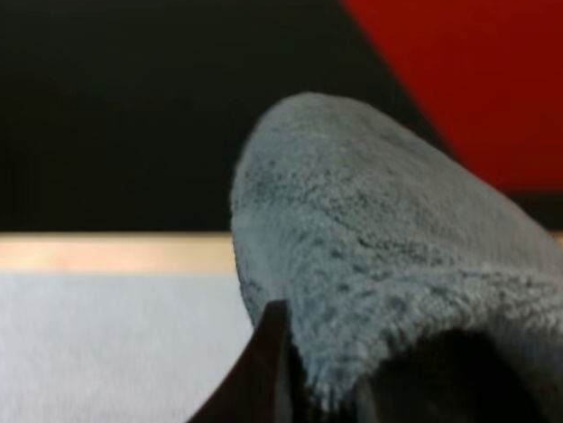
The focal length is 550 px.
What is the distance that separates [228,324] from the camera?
0.50 m

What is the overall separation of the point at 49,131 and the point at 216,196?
291 mm

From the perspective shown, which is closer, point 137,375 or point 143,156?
point 137,375

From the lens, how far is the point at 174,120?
70.4 centimetres

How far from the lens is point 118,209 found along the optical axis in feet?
2.16

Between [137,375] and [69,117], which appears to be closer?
[137,375]

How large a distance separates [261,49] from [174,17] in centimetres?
11.8

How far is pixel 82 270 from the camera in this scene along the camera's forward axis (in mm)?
604

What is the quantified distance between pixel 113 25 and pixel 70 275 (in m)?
0.32

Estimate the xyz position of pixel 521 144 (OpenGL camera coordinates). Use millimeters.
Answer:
(240, 67, -552)

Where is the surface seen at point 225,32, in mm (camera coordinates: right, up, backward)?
(-68, 217, -674)

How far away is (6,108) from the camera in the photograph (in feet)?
2.59

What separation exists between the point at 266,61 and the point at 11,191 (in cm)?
38.2

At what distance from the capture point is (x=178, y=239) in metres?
0.59

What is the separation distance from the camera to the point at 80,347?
1.781ft

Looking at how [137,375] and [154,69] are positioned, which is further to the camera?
[154,69]

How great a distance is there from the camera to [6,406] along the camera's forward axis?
528mm

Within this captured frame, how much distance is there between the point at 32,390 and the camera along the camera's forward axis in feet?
1.74

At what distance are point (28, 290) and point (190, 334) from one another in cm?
22.2

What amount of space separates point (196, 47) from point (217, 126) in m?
0.10

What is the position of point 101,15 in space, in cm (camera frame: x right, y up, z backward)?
(-22.7, 24.7, -70.6)
